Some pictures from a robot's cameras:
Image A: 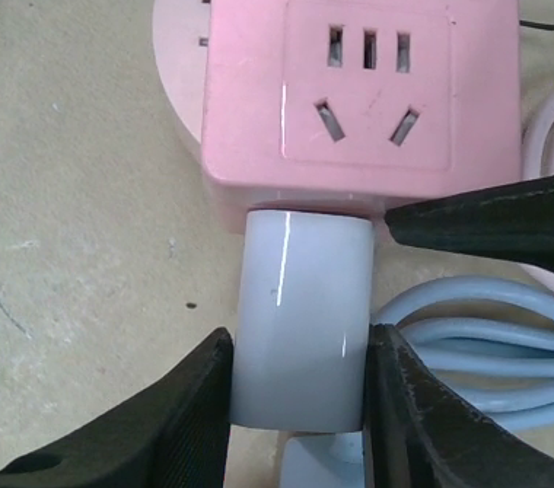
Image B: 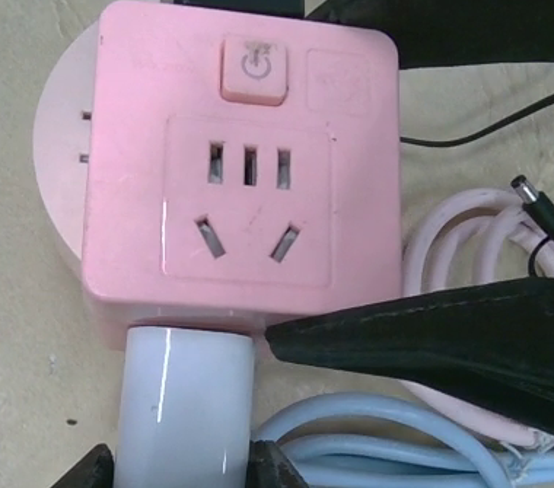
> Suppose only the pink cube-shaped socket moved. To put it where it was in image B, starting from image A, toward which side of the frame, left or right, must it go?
left
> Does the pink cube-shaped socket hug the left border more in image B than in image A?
yes
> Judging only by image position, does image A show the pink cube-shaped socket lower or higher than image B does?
higher
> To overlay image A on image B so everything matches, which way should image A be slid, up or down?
down
